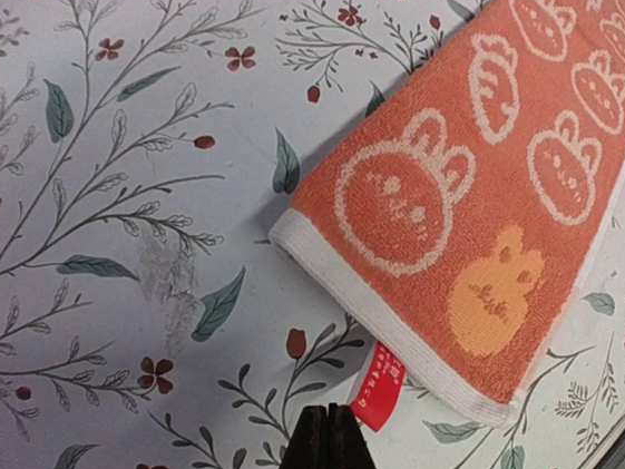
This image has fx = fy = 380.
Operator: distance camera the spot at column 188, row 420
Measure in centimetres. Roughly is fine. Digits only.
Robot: 13
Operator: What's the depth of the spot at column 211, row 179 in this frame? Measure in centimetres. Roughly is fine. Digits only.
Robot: 14
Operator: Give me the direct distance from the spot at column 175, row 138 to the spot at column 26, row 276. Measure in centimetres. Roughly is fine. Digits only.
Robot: 8
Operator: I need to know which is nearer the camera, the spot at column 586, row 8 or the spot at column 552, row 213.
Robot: spot at column 552, row 213
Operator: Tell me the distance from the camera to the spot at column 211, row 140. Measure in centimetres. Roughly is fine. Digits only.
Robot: 14
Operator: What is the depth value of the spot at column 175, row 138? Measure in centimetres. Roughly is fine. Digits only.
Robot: 14
